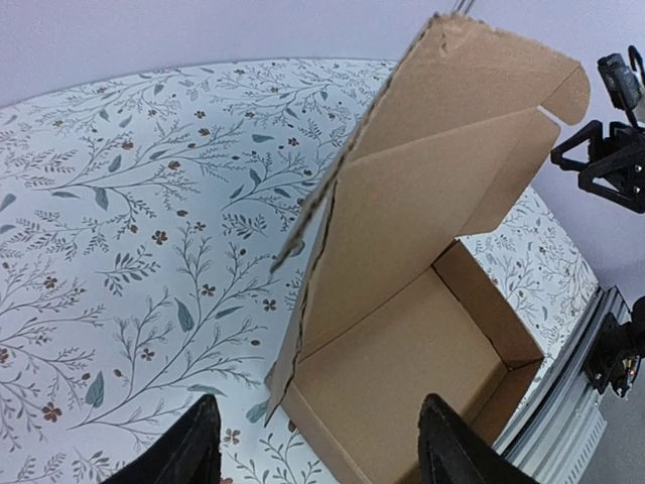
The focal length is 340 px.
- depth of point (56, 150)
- 0.35 metres
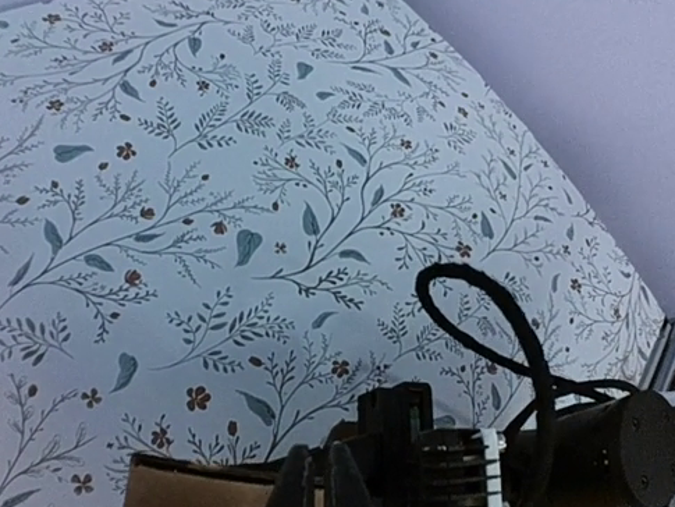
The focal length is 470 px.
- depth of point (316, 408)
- 0.32 metres
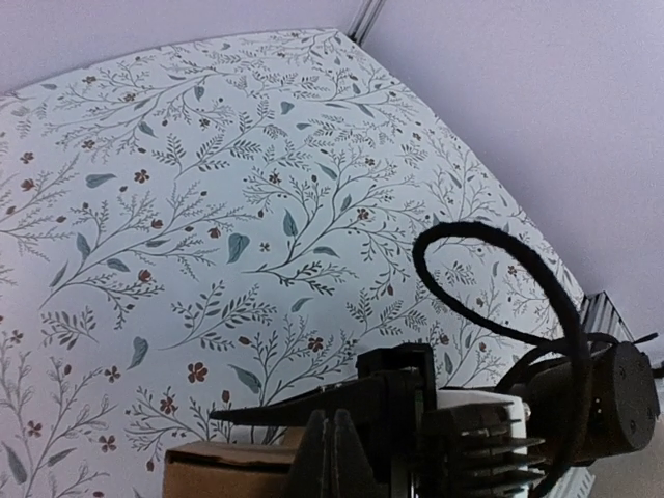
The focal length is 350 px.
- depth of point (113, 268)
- 0.27 metres
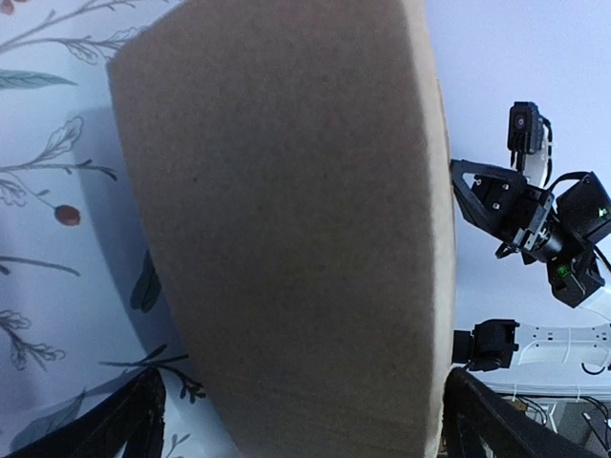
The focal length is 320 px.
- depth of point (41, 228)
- 0.07 metres
